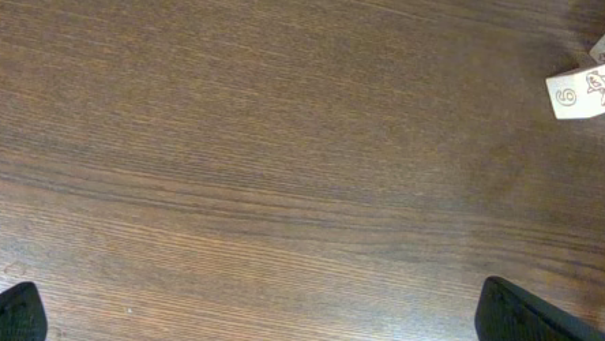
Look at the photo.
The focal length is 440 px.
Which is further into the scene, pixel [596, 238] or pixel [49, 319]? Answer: Pixel [596, 238].
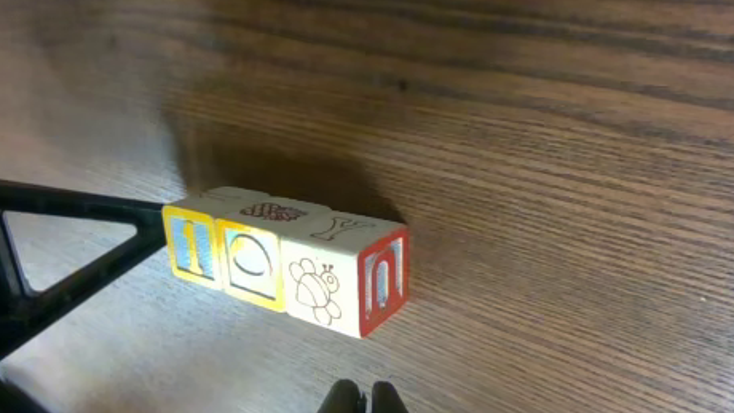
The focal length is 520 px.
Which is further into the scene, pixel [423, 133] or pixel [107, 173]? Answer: Pixel [107, 173].
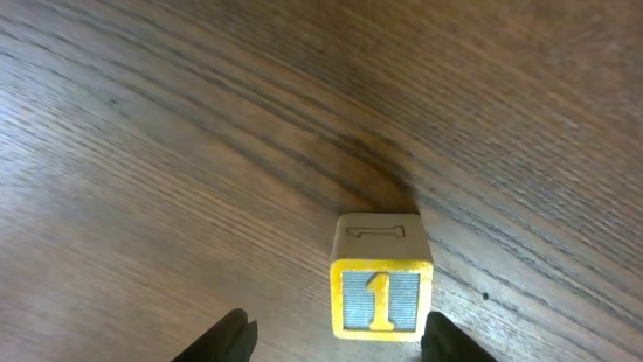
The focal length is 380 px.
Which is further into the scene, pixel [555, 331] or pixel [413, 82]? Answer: Pixel [555, 331].
